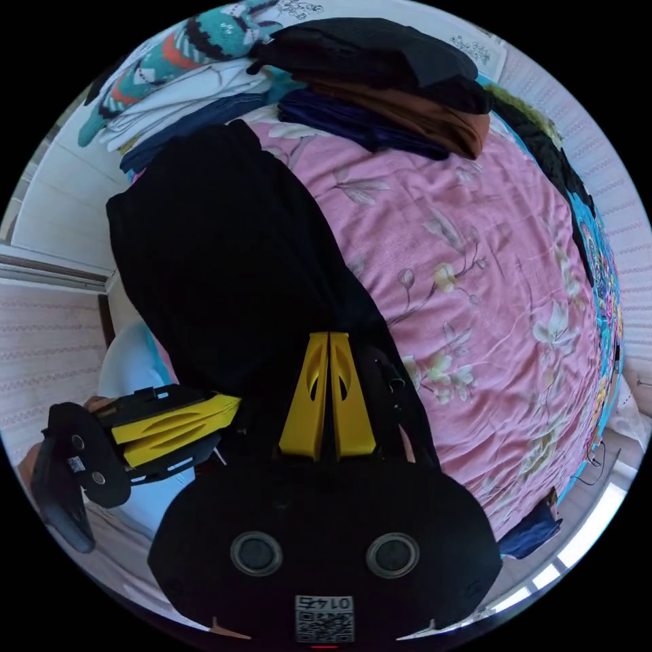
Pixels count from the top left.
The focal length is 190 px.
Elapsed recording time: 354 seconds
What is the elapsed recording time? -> 354 seconds
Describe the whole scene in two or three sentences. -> A fisheye view looks down on a bed with a pink floral cover, with folded clothes stacked along its far side and a black garment laid out in front. Two black grippers with yellow fingers are near the black garment. Pale patterned walls surround the bed.
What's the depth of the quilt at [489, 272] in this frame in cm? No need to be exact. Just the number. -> 17
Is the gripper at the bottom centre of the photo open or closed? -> Its jaws look closed or very nearly so.
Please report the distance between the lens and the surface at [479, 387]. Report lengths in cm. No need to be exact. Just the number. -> 17
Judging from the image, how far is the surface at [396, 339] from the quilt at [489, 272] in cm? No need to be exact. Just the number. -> 15
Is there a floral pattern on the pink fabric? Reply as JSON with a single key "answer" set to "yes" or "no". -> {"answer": "yes"}
